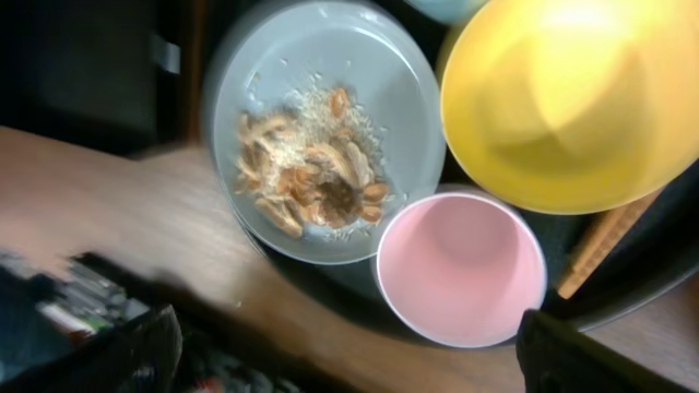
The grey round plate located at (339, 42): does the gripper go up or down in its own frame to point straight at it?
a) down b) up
b
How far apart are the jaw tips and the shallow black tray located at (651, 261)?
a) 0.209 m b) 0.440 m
a
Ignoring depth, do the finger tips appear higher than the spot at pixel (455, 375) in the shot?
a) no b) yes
b
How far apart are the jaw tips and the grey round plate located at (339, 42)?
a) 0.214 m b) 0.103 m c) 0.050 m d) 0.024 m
a
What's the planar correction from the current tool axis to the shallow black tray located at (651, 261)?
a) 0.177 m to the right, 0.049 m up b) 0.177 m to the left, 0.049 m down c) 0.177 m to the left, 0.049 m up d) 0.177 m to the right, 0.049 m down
d
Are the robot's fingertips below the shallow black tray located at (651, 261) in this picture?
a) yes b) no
a
